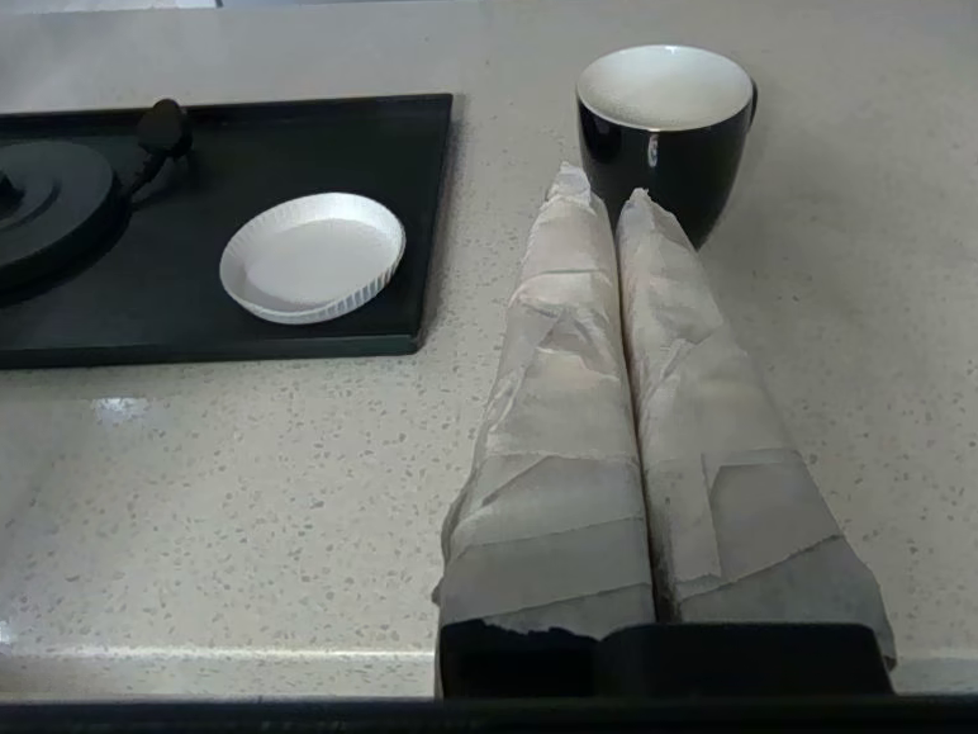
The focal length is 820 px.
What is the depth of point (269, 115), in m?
0.55
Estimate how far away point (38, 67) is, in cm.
61.6
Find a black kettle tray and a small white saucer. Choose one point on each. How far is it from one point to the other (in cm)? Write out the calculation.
Black kettle tray: at (141, 307), depth ≈ 42.5 cm
Small white saucer: at (311, 256), depth ≈ 44.3 cm
Difference across the image ≈ 8.9 cm
Depth difference = 44.3 - 42.5 = 1.8 cm
Distance = √(difference across the image² + depth difference²) = √(8.9² + 1.8²) = 9.1 cm
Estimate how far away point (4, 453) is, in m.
0.35
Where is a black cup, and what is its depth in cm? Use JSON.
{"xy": [665, 95], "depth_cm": 44.5}
